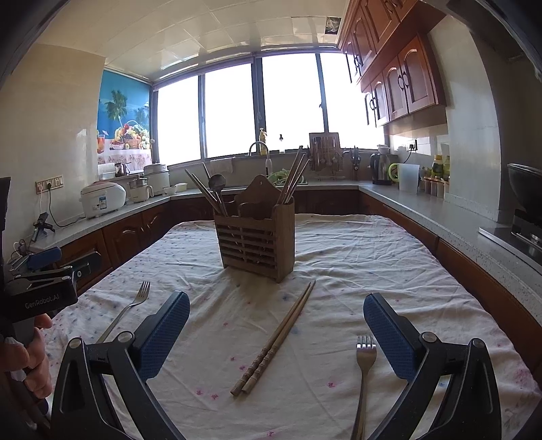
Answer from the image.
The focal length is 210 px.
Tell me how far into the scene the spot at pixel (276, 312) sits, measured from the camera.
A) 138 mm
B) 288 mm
B
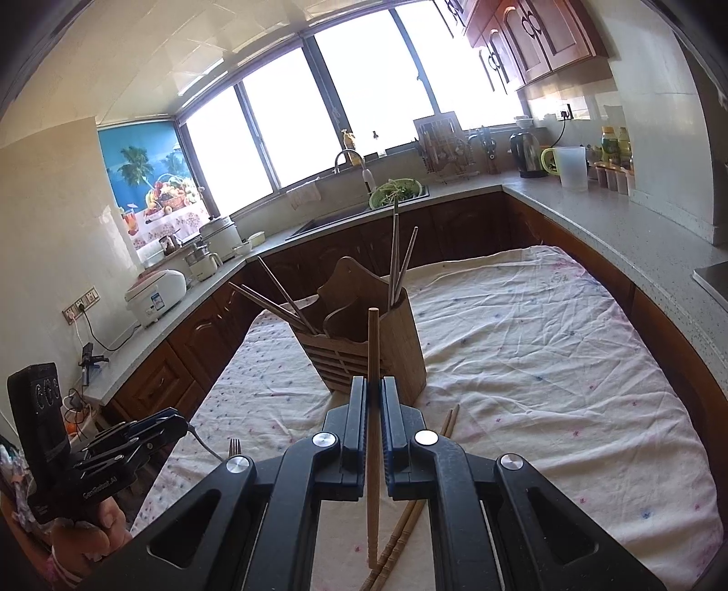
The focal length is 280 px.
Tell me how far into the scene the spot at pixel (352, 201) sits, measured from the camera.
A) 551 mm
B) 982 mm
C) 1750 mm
C
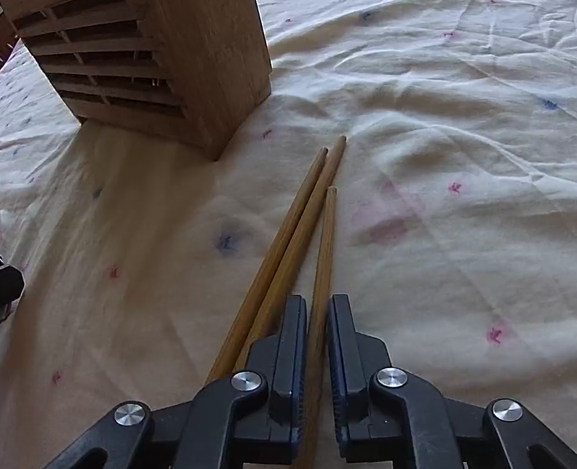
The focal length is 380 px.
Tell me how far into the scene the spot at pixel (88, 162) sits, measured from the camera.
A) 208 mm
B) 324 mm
A
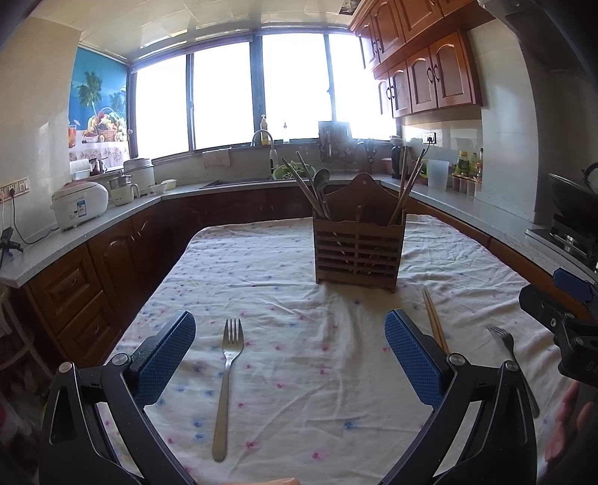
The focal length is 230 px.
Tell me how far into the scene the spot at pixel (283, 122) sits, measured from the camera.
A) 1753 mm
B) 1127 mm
A
